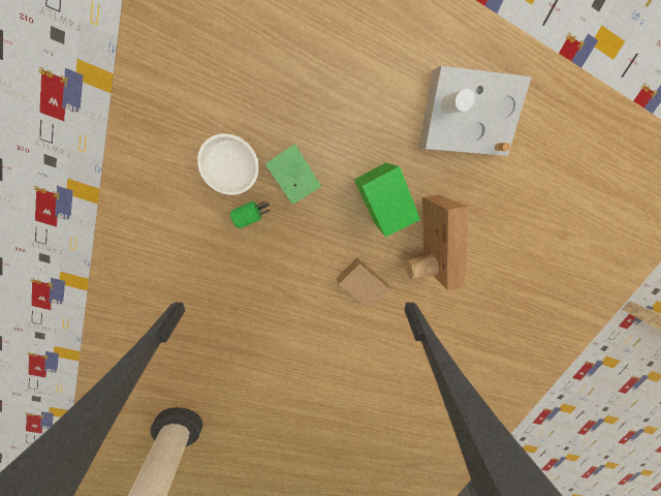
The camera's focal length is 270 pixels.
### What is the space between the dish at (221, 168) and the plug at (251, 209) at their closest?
1.6 cm

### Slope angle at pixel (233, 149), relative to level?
0 degrees

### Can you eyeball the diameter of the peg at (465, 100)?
2.3 cm

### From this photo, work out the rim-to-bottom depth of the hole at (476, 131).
0.6 cm

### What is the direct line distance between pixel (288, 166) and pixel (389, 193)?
14.2 cm

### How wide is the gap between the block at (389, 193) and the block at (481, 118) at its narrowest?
4.9 cm

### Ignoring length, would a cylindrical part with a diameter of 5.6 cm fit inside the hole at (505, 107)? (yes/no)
no

